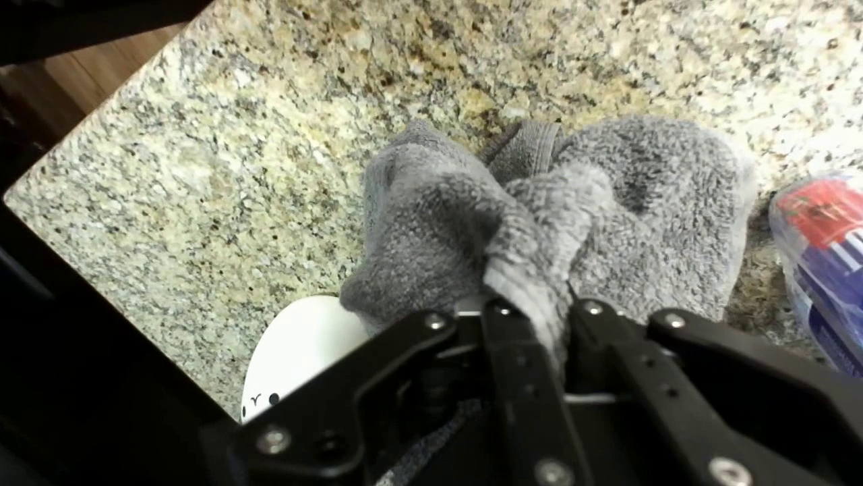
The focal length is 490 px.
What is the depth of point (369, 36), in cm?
36.1
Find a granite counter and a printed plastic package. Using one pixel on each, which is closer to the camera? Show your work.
Granite counter: at (270, 169), depth ≈ 43.1 cm
Printed plastic package: at (820, 270), depth ≈ 31.0 cm
Depths: 31.0 < 43.1
Closer: printed plastic package
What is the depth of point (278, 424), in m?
0.09
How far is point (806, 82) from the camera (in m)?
0.33
